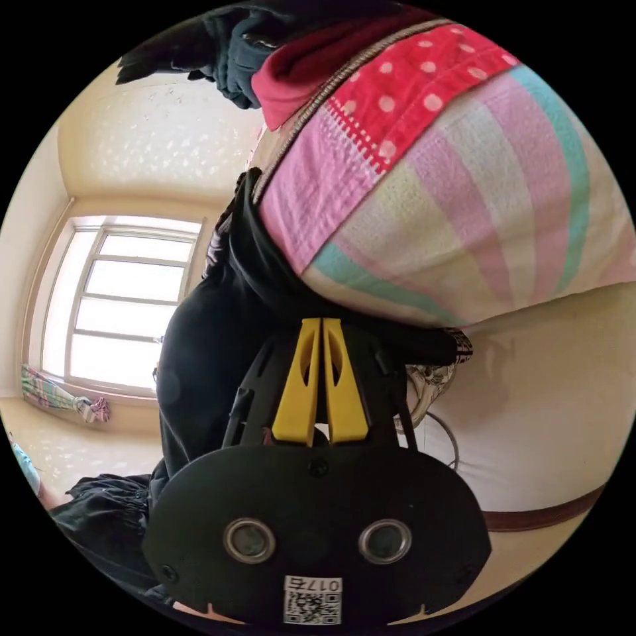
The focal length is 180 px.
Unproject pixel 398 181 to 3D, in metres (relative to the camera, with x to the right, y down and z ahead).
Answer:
(0.038, -0.068, 0.067)

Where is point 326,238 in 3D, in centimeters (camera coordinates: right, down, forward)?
(0.6, -5.7, 11.4)

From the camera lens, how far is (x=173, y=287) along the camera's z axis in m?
1.684

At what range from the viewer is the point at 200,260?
1696 mm

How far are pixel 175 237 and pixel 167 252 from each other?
220mm

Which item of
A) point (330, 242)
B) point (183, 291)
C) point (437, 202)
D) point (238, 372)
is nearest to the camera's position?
point (437, 202)

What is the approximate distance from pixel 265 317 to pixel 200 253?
2.099 m

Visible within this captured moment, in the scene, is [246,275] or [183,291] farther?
[183,291]

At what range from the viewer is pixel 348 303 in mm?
189

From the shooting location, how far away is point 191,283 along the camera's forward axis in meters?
1.623

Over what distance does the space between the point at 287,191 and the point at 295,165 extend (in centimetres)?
2.0

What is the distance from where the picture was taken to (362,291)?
16.3cm

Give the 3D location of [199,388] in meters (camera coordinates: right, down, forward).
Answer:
(-0.118, 0.063, 0.156)

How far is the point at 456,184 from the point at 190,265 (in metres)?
2.198

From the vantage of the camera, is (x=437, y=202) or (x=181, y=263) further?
(x=181, y=263)

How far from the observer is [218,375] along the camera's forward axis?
0.162 metres

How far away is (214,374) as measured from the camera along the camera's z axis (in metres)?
0.162

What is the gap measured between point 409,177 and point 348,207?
3.8 centimetres

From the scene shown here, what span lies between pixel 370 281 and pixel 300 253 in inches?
2.36

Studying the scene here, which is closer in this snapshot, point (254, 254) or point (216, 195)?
point (254, 254)

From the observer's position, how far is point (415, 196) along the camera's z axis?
0.069 m

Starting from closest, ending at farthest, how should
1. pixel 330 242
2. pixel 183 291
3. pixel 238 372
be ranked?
1. pixel 330 242
2. pixel 238 372
3. pixel 183 291

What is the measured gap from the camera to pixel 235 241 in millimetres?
167
